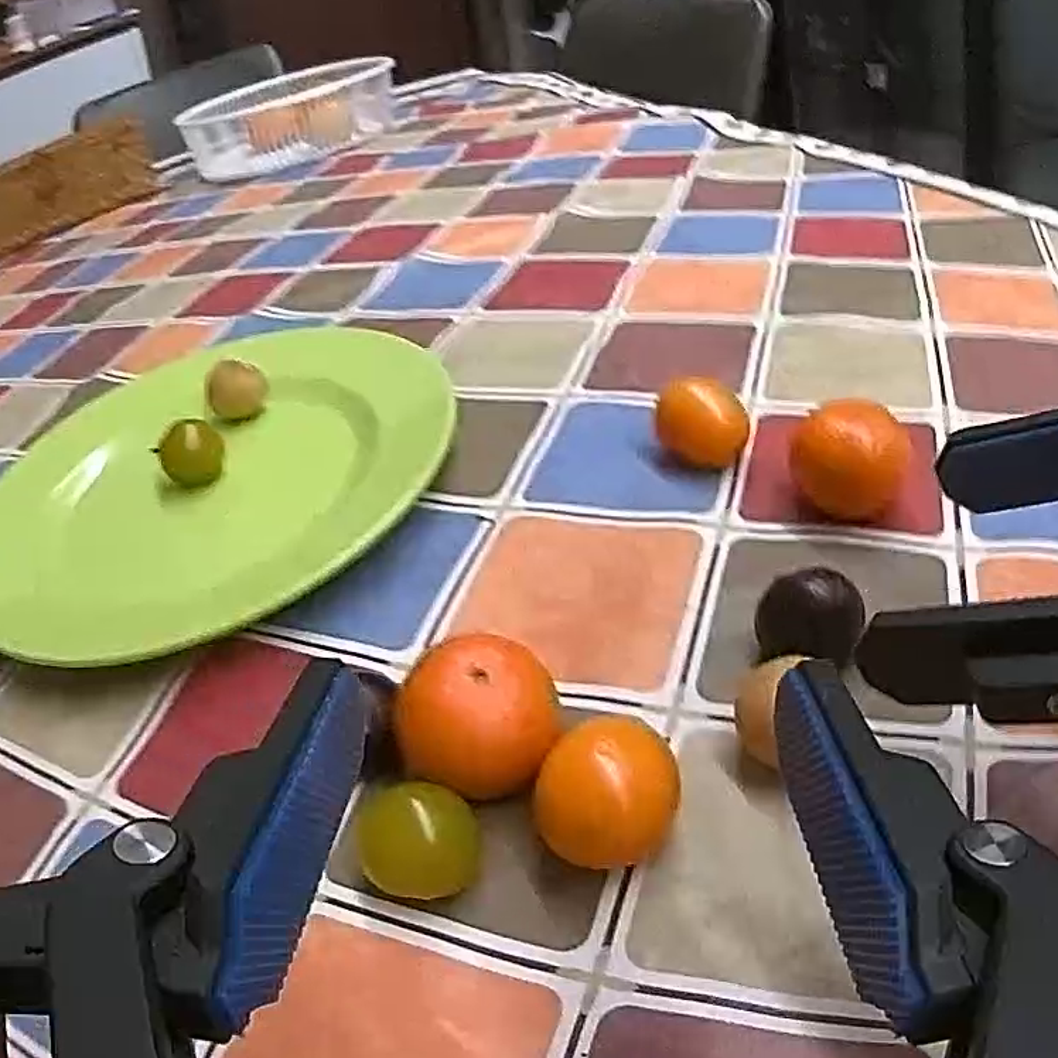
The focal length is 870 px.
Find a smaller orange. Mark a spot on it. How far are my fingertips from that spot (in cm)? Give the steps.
Where the fingertips would meet: at (565, 680), depth ~ 13.1 cm
Smaller orange: at (699, 420), depth ~ 29.5 cm
Forward = object depth - fingertip depth = 29.5 - 13.1 = 16.4 cm
Right of the fingertips ~ 4.5 cm
Down from the fingertips ~ -4.6 cm
Distance = sqrt(forward**2 + right**2 + down**2) = sqrt(16.4**2 + 4.5**2 + (-4.6)**2) = 17.6 cm
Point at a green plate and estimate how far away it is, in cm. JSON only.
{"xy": [94, 562], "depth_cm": 30.4}
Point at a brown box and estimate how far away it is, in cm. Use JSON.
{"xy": [47, 191], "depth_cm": 83.8}
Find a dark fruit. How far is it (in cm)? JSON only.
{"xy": [808, 613], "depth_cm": 21.6}
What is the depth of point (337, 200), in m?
0.70
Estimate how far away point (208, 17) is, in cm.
205.1
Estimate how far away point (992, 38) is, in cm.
129.1
